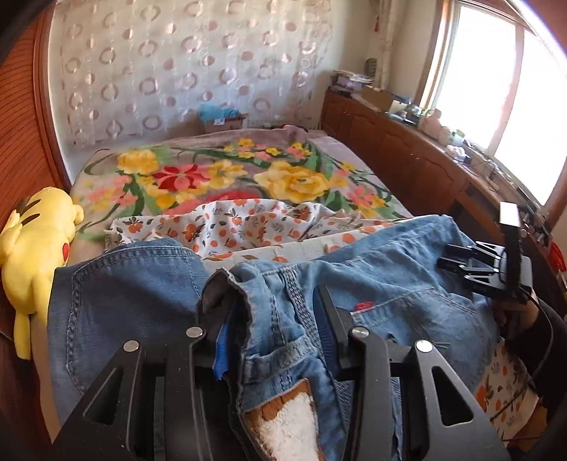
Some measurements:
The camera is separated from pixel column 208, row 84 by 130.8 centimetres.
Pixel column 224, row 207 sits 60.9 centimetres from the camera.
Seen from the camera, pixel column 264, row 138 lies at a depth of 105.7 centimetres.
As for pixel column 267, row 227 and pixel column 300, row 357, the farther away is pixel column 267, row 227.
